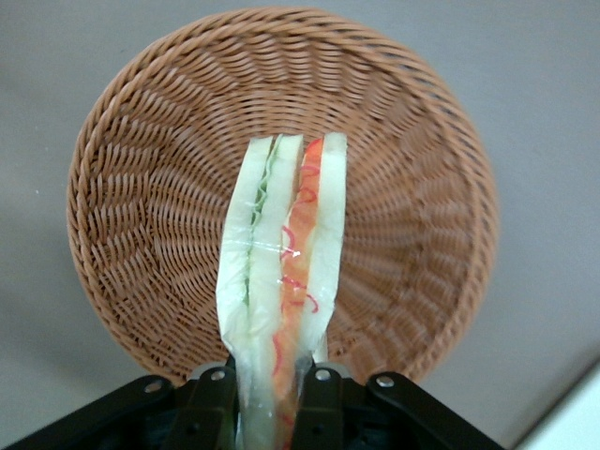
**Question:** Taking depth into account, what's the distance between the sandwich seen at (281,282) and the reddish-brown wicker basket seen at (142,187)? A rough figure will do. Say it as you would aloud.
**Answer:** Two hundred four millimetres

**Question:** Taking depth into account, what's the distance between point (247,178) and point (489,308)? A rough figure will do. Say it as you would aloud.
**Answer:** Two hundred fifty-eight millimetres

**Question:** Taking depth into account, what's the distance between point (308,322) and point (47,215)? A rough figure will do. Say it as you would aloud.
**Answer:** Two hundred ninety-six millimetres

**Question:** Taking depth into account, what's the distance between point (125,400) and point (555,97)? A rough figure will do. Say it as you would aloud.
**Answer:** Three hundred seventeen millimetres

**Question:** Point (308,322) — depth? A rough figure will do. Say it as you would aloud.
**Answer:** One hundred twenty-three millimetres

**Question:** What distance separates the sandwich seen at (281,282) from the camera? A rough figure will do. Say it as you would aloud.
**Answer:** One hundred twenty-six millimetres

